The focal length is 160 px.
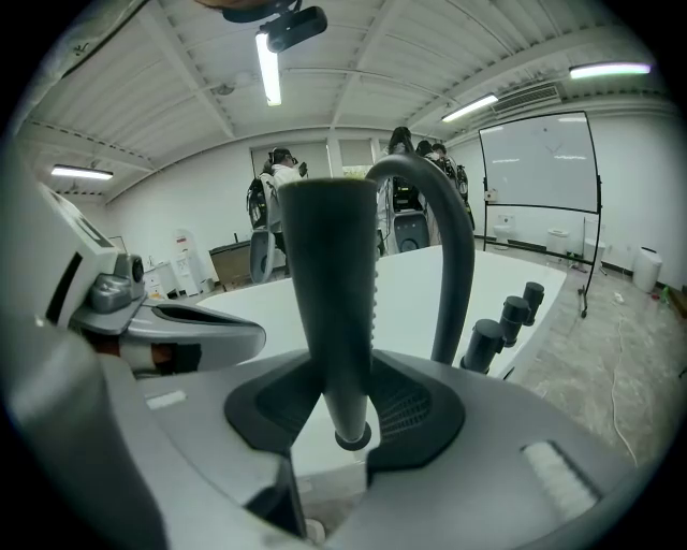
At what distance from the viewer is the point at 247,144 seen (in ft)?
7.523

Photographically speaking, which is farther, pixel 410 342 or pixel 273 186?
pixel 273 186

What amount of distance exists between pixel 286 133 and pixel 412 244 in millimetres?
3129

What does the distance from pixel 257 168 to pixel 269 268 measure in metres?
2.579

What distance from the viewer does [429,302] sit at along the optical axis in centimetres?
90.4

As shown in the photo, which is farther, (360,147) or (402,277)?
(360,147)

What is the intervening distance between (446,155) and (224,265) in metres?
3.569

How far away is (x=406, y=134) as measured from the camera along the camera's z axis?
42.20 inches

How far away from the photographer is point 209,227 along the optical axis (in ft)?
8.145

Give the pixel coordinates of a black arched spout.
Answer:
[458,243]

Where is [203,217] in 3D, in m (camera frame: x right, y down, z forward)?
(-2.686, -1.009, 2.399)

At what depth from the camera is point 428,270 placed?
0.891 meters

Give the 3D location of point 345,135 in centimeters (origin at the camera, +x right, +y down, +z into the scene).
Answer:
(-2.4, -271.4, 271.5)

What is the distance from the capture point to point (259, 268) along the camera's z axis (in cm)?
122.7

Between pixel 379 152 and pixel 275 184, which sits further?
pixel 379 152

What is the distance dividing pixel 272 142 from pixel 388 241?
9.712ft

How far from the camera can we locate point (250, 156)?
2.384 metres

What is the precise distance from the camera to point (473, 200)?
3.056 meters
